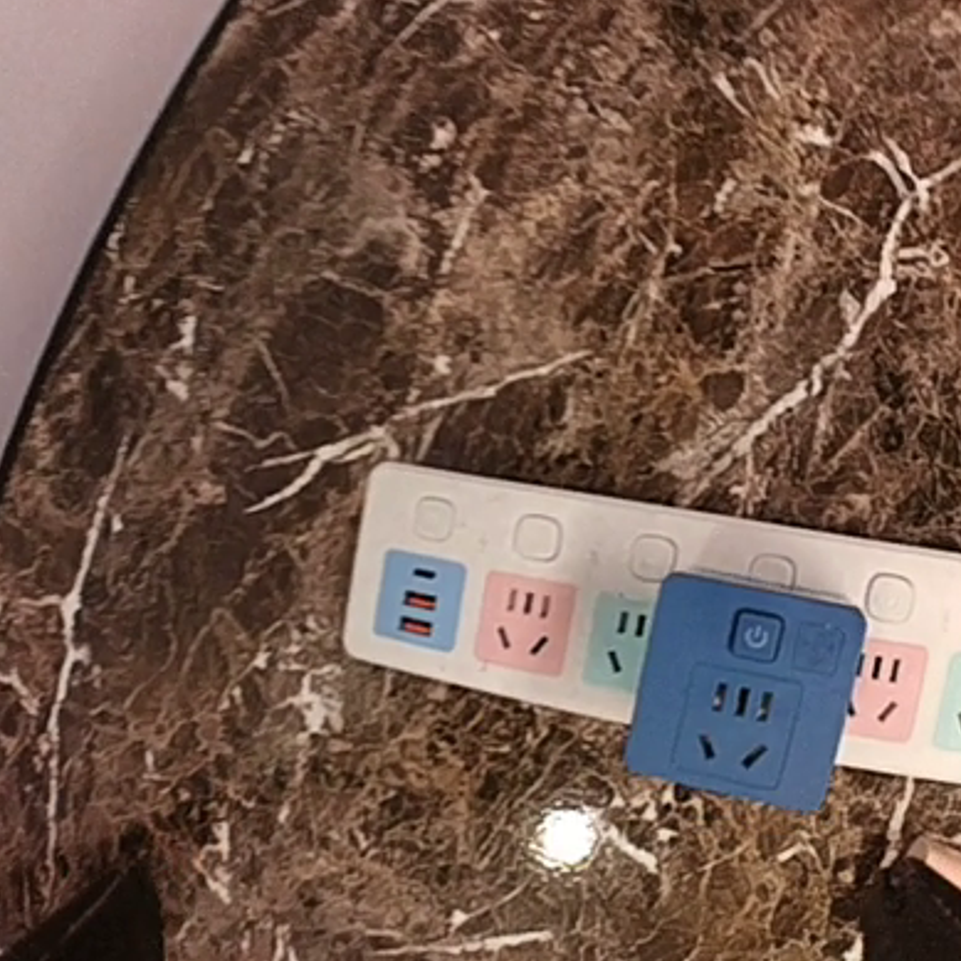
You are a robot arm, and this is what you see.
If the gripper moves 20 cm in the direction it points, is it still short of the plug located at (747, 685), or not? Answer yes or no.
No
How far in front of the end effector tip, along its axis, is the long white power strip located at (500, 586), in cm?
~20.2 cm
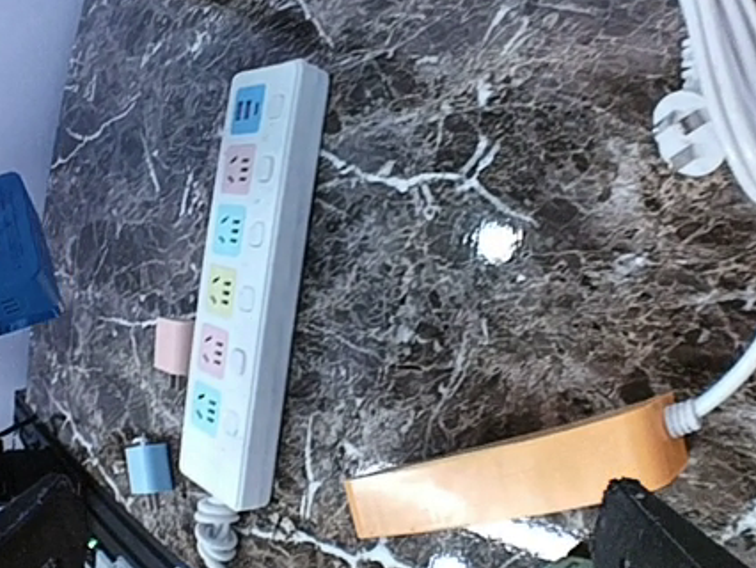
If the gripper moves 20 cm in the direction it points, is it still short of the plug located at (689, 148), or not? Answer yes or no.
No
How far in front of the end effector tip, along its axis, is the white power strip located at (275, 109), in cm?
~32.0 cm
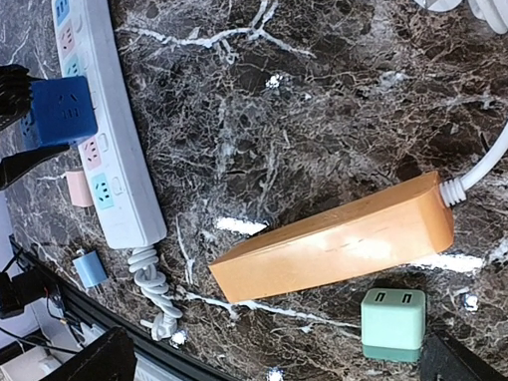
If the gripper moves 10 cm in the direction it points, is it still short of the green plug, or not? Answer yes or no.
No
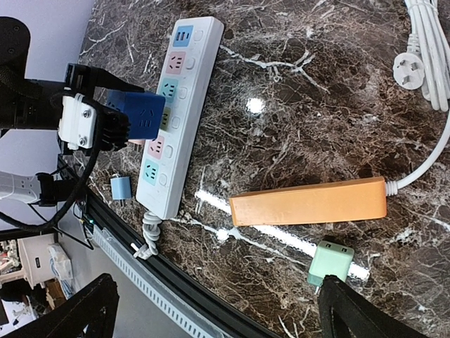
If the gripper moves 20 cm in the direction it points, is it still short of the long white power strip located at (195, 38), or not? Answer yes or no.
Yes
